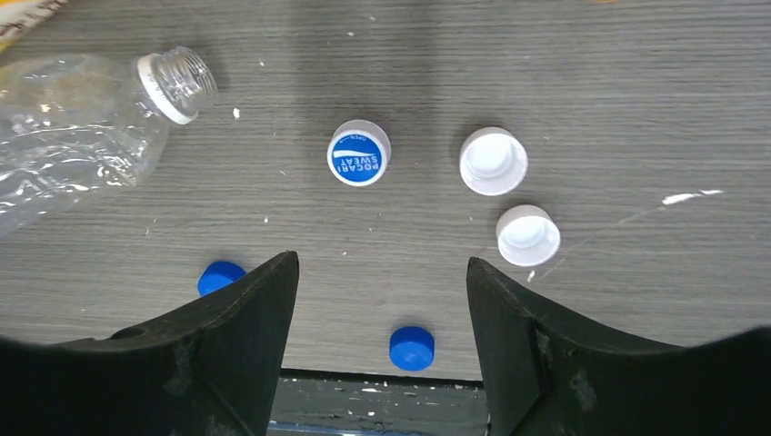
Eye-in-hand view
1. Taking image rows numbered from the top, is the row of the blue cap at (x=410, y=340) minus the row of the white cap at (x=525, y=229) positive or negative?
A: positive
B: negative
A: positive
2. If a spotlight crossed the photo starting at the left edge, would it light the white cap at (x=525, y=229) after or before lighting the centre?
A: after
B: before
A: after
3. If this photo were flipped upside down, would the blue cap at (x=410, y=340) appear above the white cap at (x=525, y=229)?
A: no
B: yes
B: yes
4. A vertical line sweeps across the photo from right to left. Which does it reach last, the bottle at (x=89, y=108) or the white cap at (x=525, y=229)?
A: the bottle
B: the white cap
A: the bottle
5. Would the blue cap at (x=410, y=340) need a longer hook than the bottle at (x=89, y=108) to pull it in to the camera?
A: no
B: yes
B: yes
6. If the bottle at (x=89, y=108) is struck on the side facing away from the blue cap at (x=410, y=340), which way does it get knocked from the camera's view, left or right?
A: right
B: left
A: right
